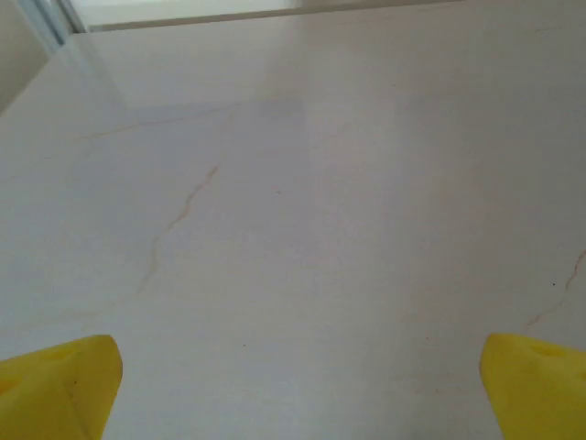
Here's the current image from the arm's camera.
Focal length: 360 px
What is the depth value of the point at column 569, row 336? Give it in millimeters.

151 millimeters

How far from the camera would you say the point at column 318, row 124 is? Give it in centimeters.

25.5 centimeters

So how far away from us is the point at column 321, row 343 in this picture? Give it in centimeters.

16.0 centimeters

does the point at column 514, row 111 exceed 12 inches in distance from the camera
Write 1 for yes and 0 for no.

0

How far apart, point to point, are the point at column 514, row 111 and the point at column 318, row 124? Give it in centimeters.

13.3 centimeters

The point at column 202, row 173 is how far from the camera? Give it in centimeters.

23.6 centimeters

